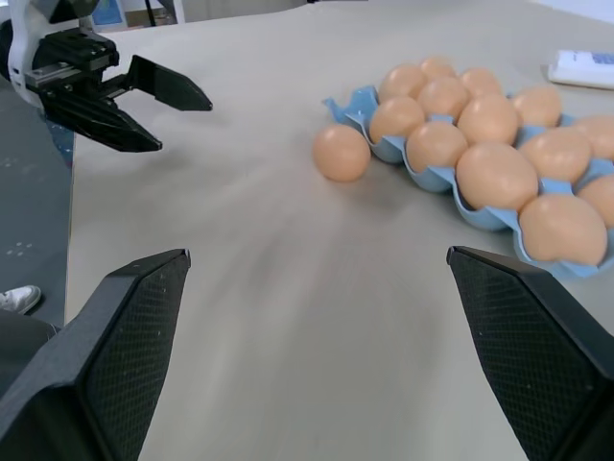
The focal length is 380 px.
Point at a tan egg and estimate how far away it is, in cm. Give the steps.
Pixel: (563, 230)
Edges: (561, 259), (565, 195)
Size in the image = sqrt((565 - 561)**2 + (259 - 195)**2) = 64 px
Real size ~ 3.8 cm
Depth = focal length * real size / size in the image = 380 * 3.8 / 64 = 22.6 cm
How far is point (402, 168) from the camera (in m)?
0.309
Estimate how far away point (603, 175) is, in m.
0.238
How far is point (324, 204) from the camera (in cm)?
27.7
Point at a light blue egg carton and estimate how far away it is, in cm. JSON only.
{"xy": [357, 114], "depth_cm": 31.4}
